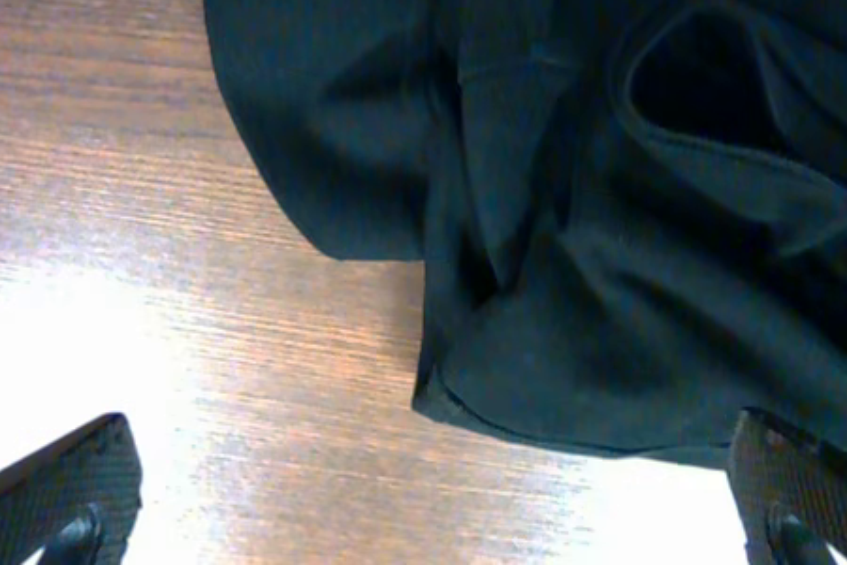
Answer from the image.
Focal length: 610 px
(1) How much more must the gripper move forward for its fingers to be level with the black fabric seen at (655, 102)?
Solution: 7.1 cm.
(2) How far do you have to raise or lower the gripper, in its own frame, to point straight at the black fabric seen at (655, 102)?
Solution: Up by 3.5 cm.
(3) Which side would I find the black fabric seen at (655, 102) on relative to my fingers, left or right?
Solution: Right.
